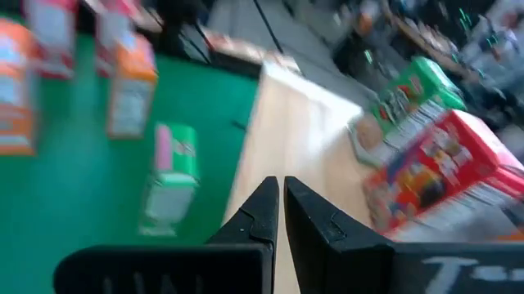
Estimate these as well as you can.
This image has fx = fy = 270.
Is the orange box at 133,82 farther from the camera or closer to it than the red box at 452,180?
farther
As seen in the frame, should the red box at 452,180 be carried up or down to reach the orange box at 133,82?
up
Would a person carrying the orange box at 133,82 over to the red box at 452,180 have to move it toward the right or the left side of the photo?
right
To get the green box at 417,97 over to the orange box at 133,82, would it have to go right or left in the image?
left
The red box at 452,180 doesn't move. Which direction in the frame, up or down, does the green box at 417,97 have to travel to reach it?
down
